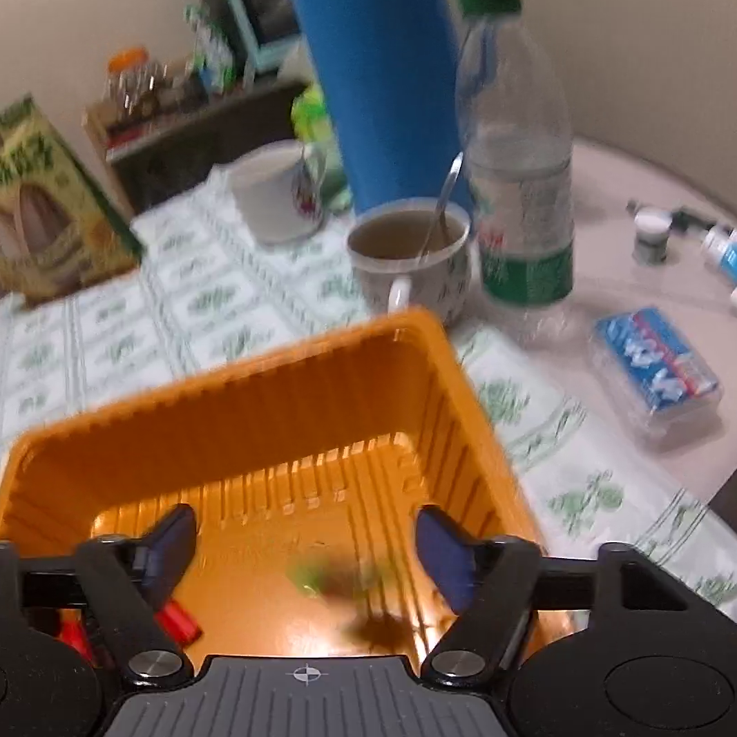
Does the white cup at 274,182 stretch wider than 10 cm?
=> no
